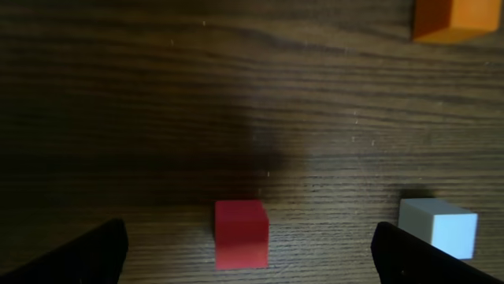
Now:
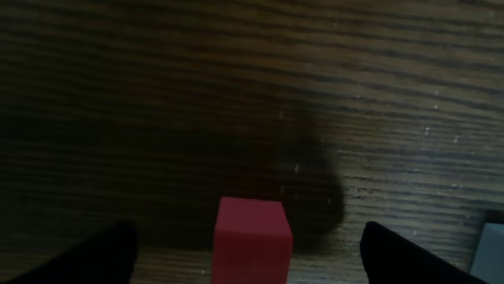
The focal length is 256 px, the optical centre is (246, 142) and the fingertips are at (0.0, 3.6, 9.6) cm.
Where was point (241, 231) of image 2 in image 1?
[234, 219]
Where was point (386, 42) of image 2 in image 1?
[318, 83]
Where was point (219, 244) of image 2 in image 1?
[219, 230]
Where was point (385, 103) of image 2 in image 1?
[323, 123]
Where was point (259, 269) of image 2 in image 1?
[248, 244]
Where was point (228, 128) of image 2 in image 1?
[217, 150]
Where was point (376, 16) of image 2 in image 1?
[309, 66]
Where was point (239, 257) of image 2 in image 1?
[234, 238]
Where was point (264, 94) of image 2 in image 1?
[240, 124]
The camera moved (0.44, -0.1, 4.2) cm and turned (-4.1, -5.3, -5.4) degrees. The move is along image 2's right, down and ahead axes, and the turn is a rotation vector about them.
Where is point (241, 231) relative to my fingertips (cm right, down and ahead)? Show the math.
Match in image 1: (234, 219)
Lens distortion: small
Corrected for the turn = (234, 219) rotated by (4.1, 5.3, 5.4) degrees = (251, 199)
Shift in y = 199 - 231 = -32 px
Pixels from centre = 199 - 142 = 57 px
Depth = (focal length · move down - pixels from centre · move ahead) / shift = (256 · (-0.1) - 57 · 4.2) / (-32) = (-25.6 - 239.4) / (-32) = -265 / (-32) = 8.3 cm
Right of the camera = (x - centre x) · depth / focal length = (241 - 246) · 8.3 / 256 = -0.2 cm
Down from the camera = (y - centre y) · depth / focal length = (231 - 142) · 8.3 / 256 = 2.9 cm
From the fingertips = (right, down, depth) - fingertips = (-0.2, 2.9, 8.3) - (0.0, 3.6, 9.6) = (-0.2, -0.7, -1.3) cm
Between the fingers? maybe
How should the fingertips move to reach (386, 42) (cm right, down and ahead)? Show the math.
Match in image 1: (318, 83)
Lens distortion: small
Corrected for the turn = (318, 83) rotated by (4.1, 5.3, 5.4) degrees = (352, 70)
Shift in x = 352 - 386 = -34 px
Pixels from centre = 352 - 246 = 106 px
Depth = (focal length · move right - pixels from centre · move ahead) / shift = (256 · 0.44 - 106 · 4.2) / (-34) = (112.64 - 445.2) / (-34) = -332.56 / (-34) = 9.8 cm
Right of the camera = (x - centre x) · depth / focal length = (386 - 246) · 9.8 / 256 = 5.4 cm
Down from the camera = (y - centre y) · depth / focal length = (42 - 142) · 9.8 / 256 = -3.8 cm
From the fingertips = (right, down, depth) - fingertips = (5.4, -3.8, 9.8) - (0.0, 3.6, 9.6) = (5.4, -7.4, 0.2) cm
Between the fingers? no
